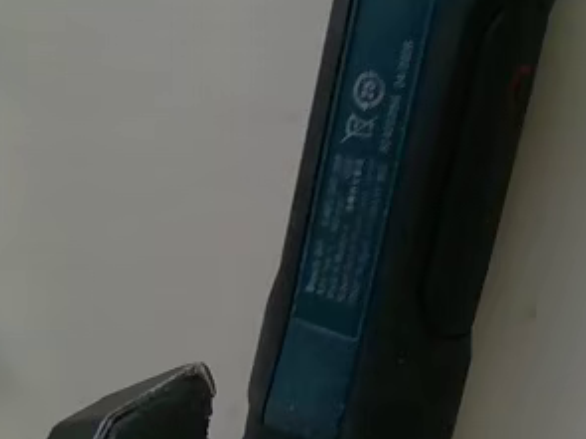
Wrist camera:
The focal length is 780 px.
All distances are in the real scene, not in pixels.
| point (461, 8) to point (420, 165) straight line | 2 cm |
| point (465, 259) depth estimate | 12 cm |
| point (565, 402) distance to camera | 14 cm |
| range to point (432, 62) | 11 cm |
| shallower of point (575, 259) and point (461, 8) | point (461, 8) |
